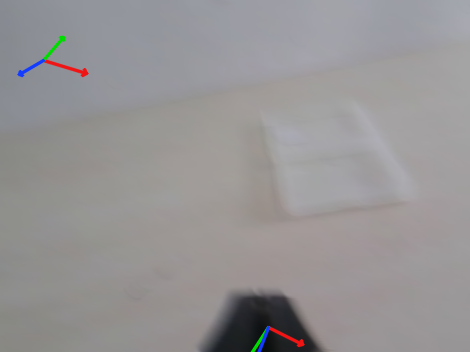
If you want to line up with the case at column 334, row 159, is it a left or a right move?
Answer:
Right
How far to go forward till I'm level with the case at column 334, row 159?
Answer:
14.8 inches
